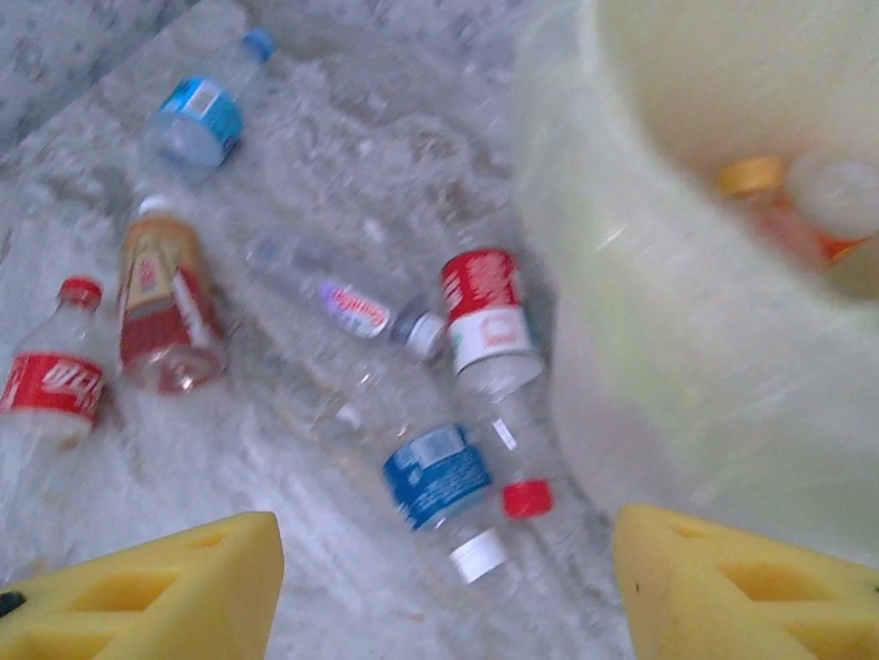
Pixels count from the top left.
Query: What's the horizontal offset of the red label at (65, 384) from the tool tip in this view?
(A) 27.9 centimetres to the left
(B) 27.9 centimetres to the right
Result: (A) 27.9 centimetres to the left
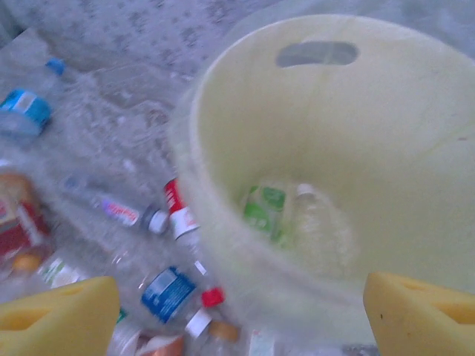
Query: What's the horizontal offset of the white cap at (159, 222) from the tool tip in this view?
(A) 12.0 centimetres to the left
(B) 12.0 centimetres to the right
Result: (A) 12.0 centimetres to the left
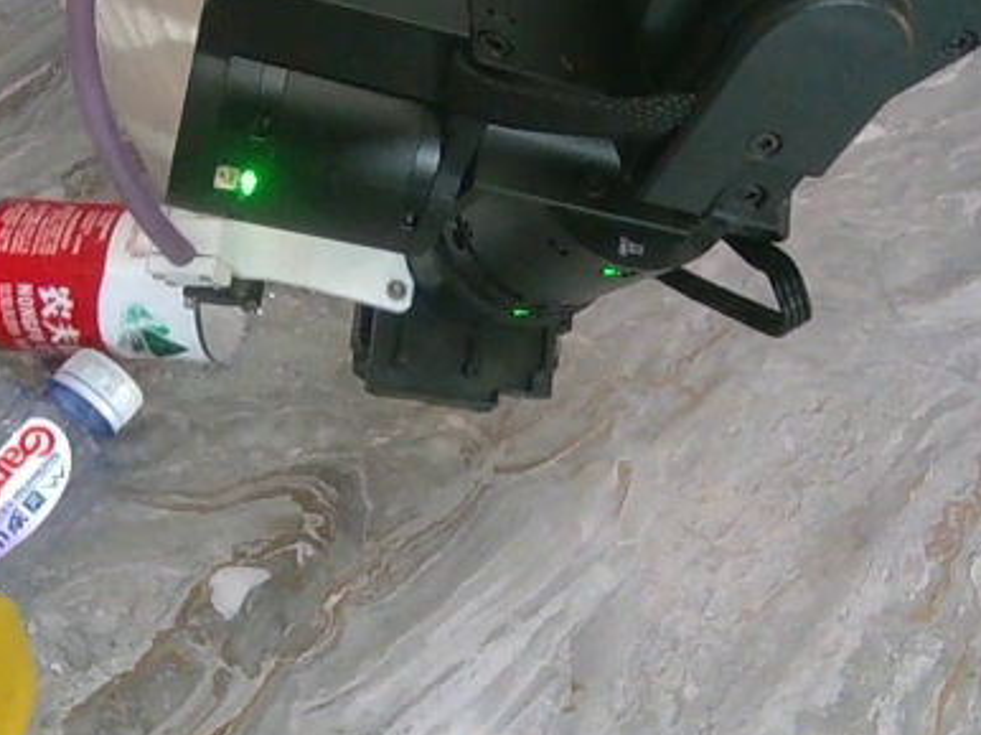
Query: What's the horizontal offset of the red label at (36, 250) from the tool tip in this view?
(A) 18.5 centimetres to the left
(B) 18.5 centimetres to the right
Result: (A) 18.5 centimetres to the left
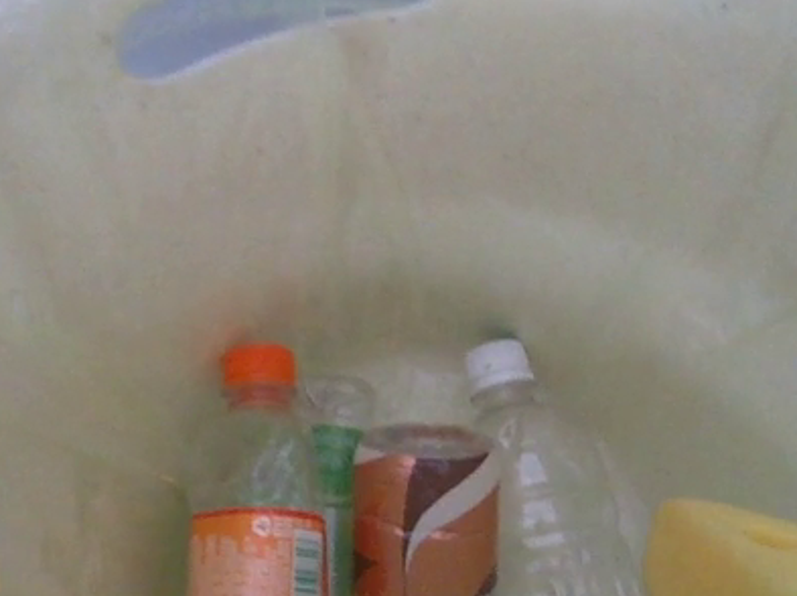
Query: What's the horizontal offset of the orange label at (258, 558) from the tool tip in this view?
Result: 1.9 centimetres to the left
